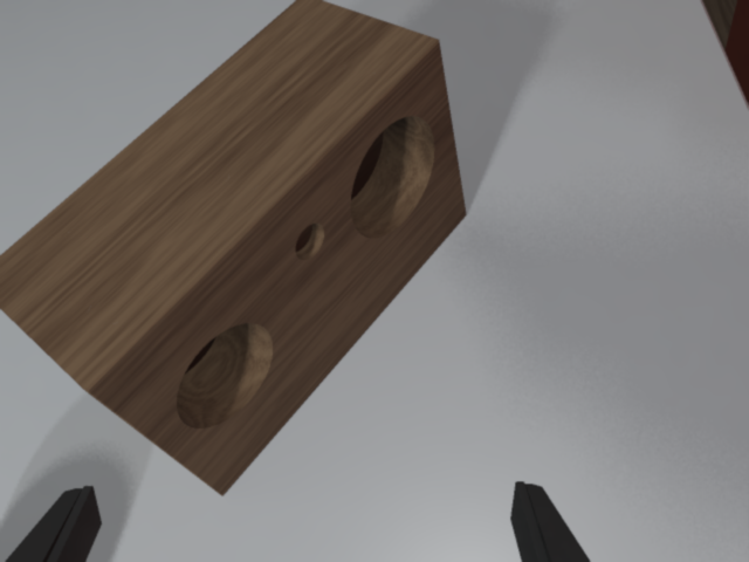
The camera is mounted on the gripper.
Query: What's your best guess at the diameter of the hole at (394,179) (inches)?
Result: 1.9
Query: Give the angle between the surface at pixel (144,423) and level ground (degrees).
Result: 90
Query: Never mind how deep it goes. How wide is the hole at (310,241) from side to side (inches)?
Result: 0.5
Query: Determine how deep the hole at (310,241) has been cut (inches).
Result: 0.2
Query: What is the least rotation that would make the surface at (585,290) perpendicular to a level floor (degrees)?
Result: 90
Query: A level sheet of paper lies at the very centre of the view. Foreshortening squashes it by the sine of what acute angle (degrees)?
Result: 54
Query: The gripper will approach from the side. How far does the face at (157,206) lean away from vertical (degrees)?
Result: 90
